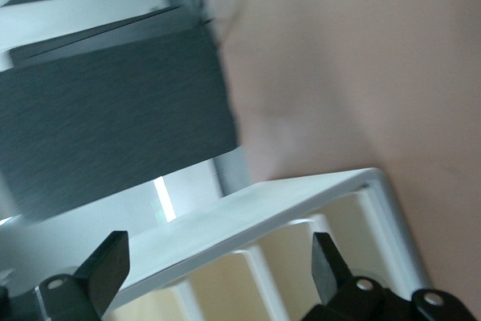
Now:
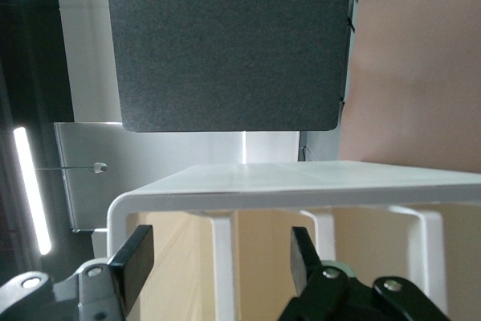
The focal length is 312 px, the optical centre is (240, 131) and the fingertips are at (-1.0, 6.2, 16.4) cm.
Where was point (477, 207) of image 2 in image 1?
[343, 198]
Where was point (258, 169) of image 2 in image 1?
[189, 223]
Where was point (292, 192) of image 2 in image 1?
[224, 241]
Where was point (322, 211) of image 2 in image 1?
[251, 244]
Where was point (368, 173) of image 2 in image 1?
[272, 197]
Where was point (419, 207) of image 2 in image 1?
[309, 215]
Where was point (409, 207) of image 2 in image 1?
[302, 217]
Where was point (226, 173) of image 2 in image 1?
[166, 239]
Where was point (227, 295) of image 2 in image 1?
out of view
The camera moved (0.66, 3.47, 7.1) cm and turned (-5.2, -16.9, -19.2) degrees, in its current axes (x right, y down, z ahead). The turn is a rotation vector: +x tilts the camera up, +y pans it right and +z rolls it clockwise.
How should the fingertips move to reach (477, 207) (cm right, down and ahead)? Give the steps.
In image 1: (343, 198)
Lens distortion: small
Without the rotation = (343, 198) rotated by (5.2, 16.9, 19.2) degrees = (425, 227)
Parallax in x = 425 - 477 = -52 px
Pixels from centre = 425 - 240 = 185 px
Depth = (focal length * move right - pixels from centre * move ahead) / parallax = (312 * 0.66 - 185 * 7.1) / (-52) = (205.92 - 1313.5) / (-52) = -1107.58 / (-52) = 21.3 cm
Right of the camera ≈ 16.4 cm
Down from the camera ≈ 5.2 cm
Offset = (right, down, depth) - fingertips = (16.4, 5.2, 21.3) - (-1.0, 6.2, 16.4) = (17.4, -1.0, 4.9) cm
Between the fingers? no
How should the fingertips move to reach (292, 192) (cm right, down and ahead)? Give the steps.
In image 1: (224, 241)
Lens distortion: small
Without the rotation = (224, 241) rotated by (5.2, 16.9, 19.2) degrees = (284, 216)
Parallax in y = 216 - 192 = 24 px
Pixels from centre = 216 - 131 = 85 px
Depth = (focal length * move down - pixels from centre * move ahead) / parallax = (312 * 3.47 - 85 * 7.1) / 24 = (1082.64 - 603.5) / 24 = 479.14 / 24 = 20.0 cm
Right of the camera = (x - centre x) * depth / focal length = (292 - 240) * 20.0 / 312 = 3.3 cm
Down from the camera = (y - centre y) * depth / focal length = (192 - 131) * 20.0 / 312 = 3.9 cm
Offset = (right, down, depth) - fingertips = (3.3, 3.9, 20.0) - (-1.0, 6.2, 16.4) = (4.3, -2.3, 3.6) cm
Between the fingers? no
